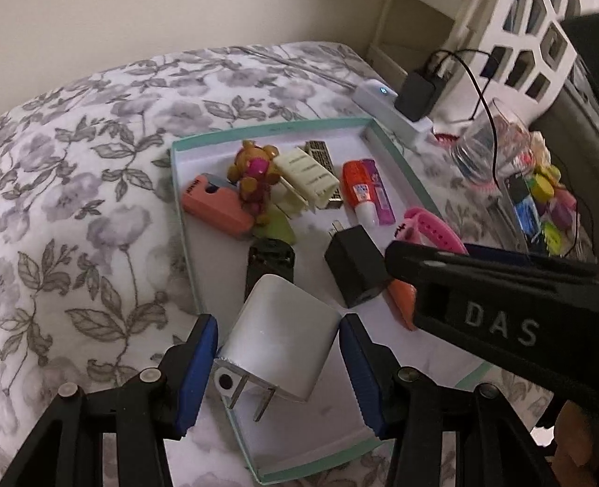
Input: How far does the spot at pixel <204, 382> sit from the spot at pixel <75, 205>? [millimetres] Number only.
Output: 251
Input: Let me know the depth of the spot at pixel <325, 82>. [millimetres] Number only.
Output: 388
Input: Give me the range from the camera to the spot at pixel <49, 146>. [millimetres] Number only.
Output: 248
